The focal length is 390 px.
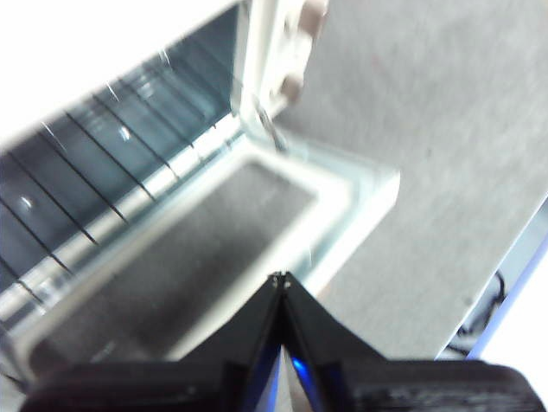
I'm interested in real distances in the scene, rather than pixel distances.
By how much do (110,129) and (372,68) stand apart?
0.313 m

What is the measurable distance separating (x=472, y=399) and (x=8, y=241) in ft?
1.217

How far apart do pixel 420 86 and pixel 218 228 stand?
1.013 feet

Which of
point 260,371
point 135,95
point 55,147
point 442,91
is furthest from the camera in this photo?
point 442,91

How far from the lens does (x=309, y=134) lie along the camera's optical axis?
437mm

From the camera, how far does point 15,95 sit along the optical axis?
177 millimetres

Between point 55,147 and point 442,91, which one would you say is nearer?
point 55,147

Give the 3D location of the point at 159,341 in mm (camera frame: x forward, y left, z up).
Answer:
(336, 97, -115)

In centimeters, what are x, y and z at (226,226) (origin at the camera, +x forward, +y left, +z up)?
(38.2, 4.6, -2.0)

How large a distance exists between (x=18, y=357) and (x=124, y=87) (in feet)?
0.833

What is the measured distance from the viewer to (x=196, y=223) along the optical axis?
1.242 feet

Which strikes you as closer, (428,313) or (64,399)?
(64,399)

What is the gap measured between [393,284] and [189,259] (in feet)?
0.652

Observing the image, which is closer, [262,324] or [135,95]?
[262,324]

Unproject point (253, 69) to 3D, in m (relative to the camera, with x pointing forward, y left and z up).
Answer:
(0.298, 0.015, 0.103)

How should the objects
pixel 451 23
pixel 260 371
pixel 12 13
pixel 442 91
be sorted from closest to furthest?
1. pixel 260 371
2. pixel 12 13
3. pixel 442 91
4. pixel 451 23

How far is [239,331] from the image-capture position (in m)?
0.090

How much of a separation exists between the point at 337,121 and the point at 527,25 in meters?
0.353

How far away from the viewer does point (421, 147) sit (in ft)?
1.484

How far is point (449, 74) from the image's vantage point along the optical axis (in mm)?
501

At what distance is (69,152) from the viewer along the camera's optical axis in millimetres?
365

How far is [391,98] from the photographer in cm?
47.3

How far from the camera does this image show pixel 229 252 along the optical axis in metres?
0.373
